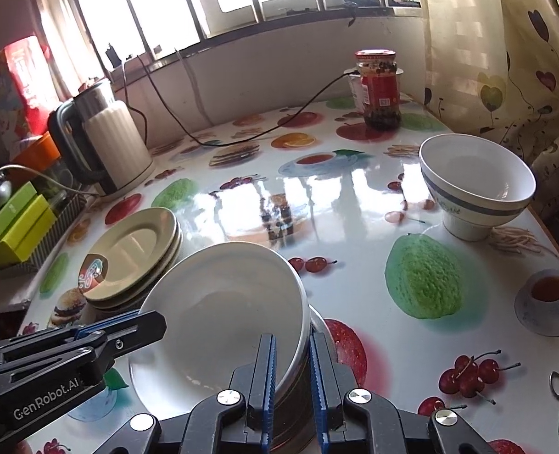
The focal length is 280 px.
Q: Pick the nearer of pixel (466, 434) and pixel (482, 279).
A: pixel (466, 434)
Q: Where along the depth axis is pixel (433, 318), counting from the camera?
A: 18.2 cm
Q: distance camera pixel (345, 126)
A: 47.9 cm
